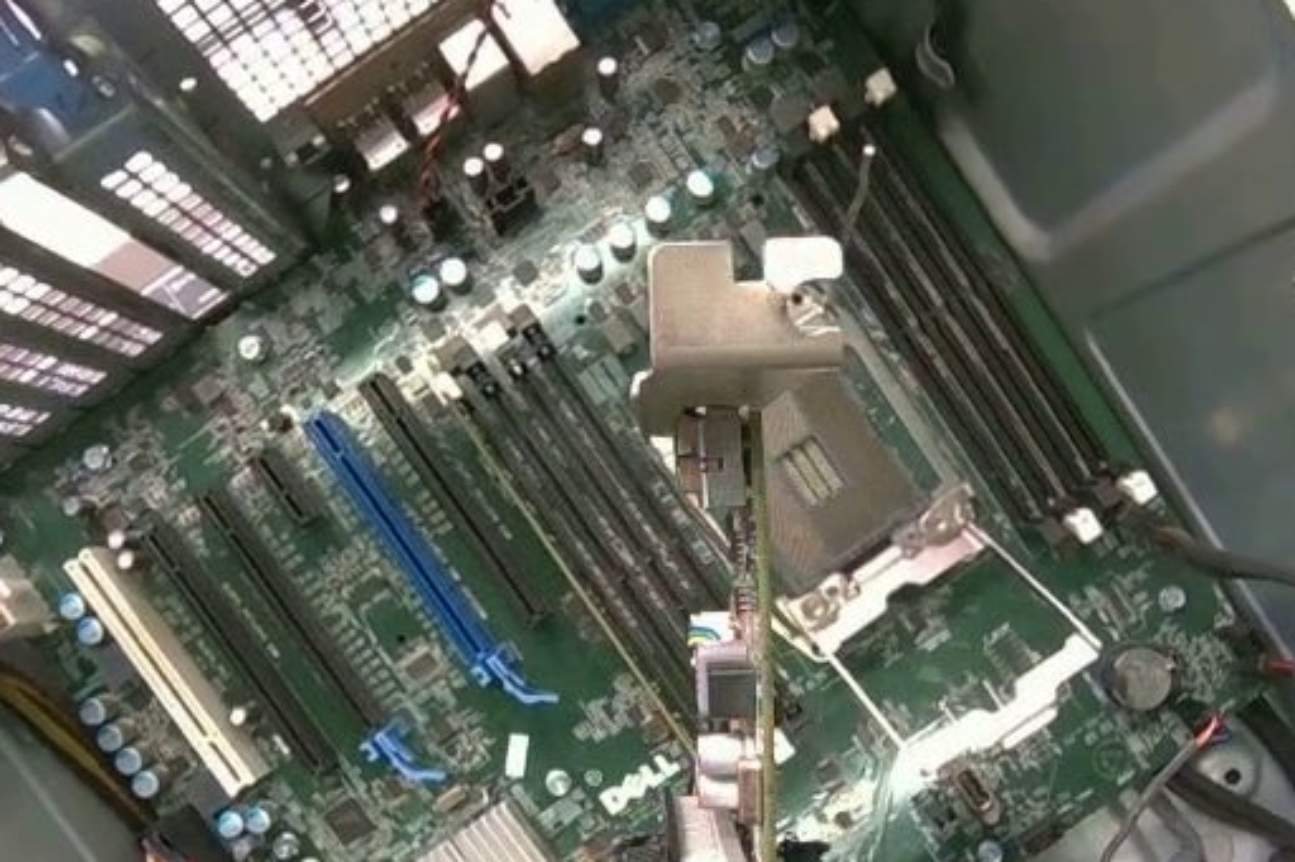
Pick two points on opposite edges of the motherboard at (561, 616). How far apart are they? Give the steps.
Actual span ≈ 30.3 cm
Edge pixels: (234, 853), (1025, 281)
Span in the image = sqrt((1025 - 234)^2 + (853 - 281)^2) = 976 px
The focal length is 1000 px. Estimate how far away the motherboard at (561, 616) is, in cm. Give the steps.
Depth = focal length * actual span / span in the image = 1000 * 30.3 / 976 = 31.0 cm
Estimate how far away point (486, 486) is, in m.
0.309
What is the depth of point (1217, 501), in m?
0.295
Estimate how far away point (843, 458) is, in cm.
31.0
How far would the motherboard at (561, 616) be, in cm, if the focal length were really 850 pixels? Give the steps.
Depth = focal length * actual span / span in the image = 850 * 30.3 / 976 = 26.4 cm
